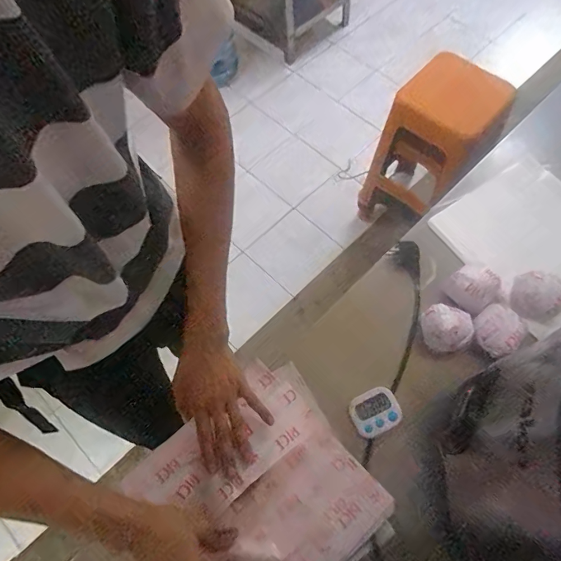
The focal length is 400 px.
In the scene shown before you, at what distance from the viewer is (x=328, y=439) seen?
0.54 meters

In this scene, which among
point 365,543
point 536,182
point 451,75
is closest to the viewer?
point 365,543

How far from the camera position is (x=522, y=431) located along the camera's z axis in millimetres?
444

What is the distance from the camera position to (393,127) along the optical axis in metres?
1.36

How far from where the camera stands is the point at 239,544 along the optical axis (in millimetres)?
494

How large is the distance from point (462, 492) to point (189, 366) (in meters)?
0.39

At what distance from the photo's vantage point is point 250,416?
524 mm

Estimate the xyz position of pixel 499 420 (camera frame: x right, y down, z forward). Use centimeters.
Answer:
(27.7, 17.8, 46.7)

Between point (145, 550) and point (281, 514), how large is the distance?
17.1cm

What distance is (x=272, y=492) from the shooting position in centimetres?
52.2

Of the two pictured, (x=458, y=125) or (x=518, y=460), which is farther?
(x=458, y=125)

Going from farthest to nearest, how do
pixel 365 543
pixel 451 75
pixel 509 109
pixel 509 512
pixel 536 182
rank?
pixel 451 75 > pixel 509 109 > pixel 536 182 > pixel 365 543 > pixel 509 512

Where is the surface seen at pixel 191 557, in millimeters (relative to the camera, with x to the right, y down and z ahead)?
(-103, 323, 446)

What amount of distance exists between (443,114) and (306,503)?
121.3cm

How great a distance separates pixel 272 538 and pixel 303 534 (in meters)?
0.04

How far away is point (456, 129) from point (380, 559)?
121.6 centimetres

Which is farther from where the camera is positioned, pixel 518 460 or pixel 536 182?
pixel 536 182

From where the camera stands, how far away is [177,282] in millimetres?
564

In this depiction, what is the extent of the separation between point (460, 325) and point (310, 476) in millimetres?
299

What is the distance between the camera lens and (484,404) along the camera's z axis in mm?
485

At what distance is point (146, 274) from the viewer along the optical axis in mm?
557

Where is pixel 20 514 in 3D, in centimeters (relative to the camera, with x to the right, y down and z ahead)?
(-25.5, 23.2, 39.6)

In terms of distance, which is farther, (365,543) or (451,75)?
(451,75)
